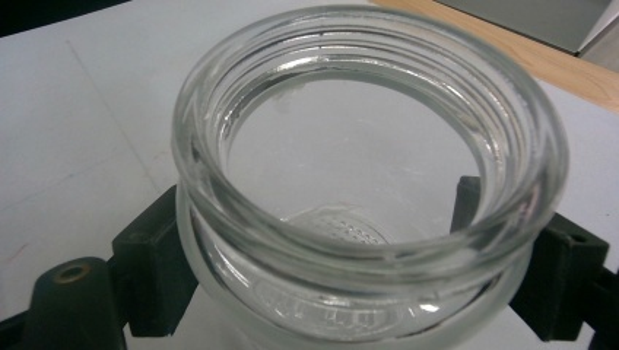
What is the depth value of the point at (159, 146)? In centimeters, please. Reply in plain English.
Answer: Relative to the camera, the point at (159, 146) sits at a depth of 23.2 centimeters.
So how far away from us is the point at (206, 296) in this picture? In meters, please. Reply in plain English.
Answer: The point at (206, 296) sits 0.163 meters from the camera.
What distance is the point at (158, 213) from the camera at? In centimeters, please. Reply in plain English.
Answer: The camera sees the point at (158, 213) at a depth of 7.4 centimeters.
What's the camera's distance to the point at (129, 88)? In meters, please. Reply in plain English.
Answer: In this image, the depth of the point at (129, 88) is roughly 0.275 meters.
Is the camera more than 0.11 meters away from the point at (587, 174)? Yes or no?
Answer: Yes
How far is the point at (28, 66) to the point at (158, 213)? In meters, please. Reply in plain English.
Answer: The real-world distance between the point at (28, 66) and the point at (158, 213) is approximately 0.341 meters.
